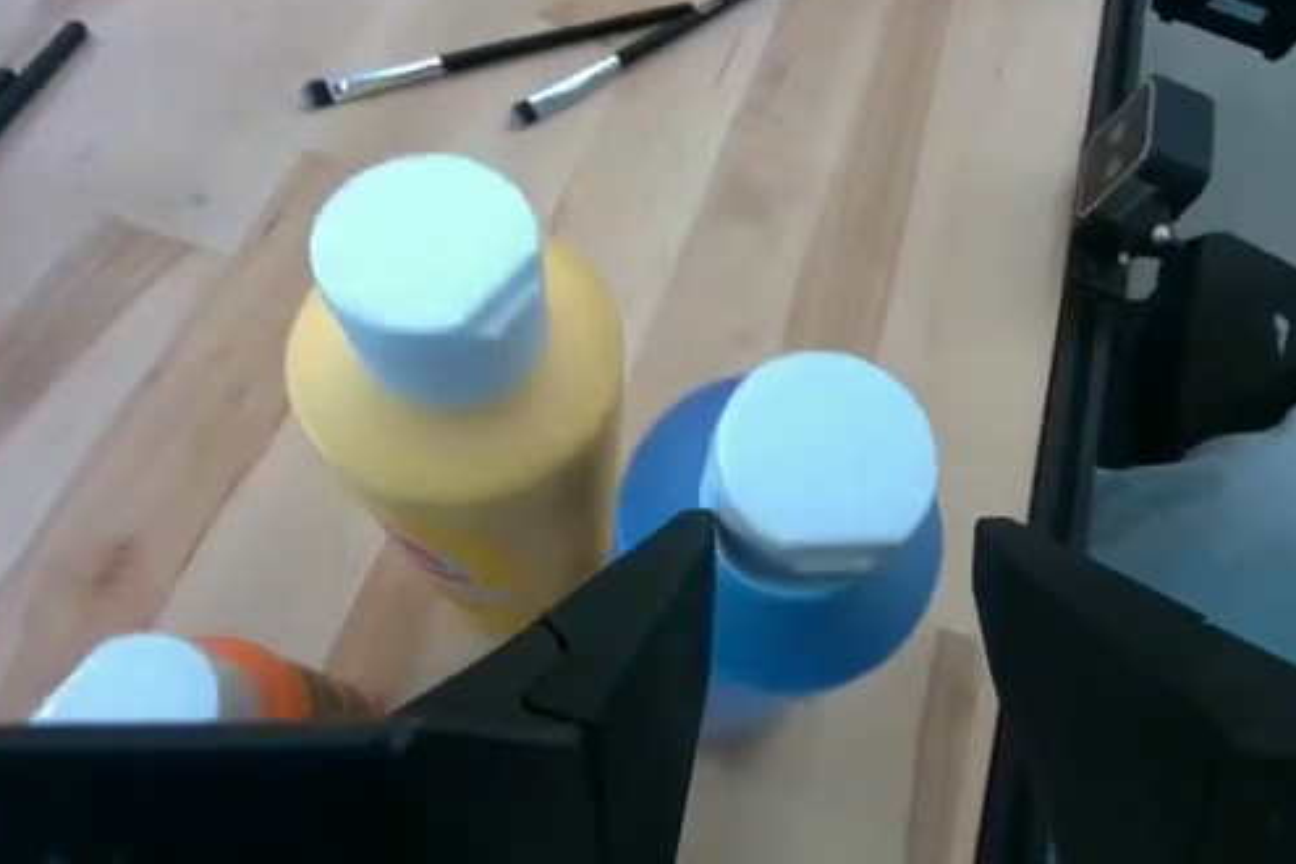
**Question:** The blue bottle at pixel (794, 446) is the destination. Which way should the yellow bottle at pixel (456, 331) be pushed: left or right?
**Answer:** right

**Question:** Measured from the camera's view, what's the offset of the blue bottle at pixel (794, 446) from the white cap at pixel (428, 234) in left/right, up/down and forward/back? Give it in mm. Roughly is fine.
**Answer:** right: 47 millimeters, down: 27 millimeters, back: 1 millimeter

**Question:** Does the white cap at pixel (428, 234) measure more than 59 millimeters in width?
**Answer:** no

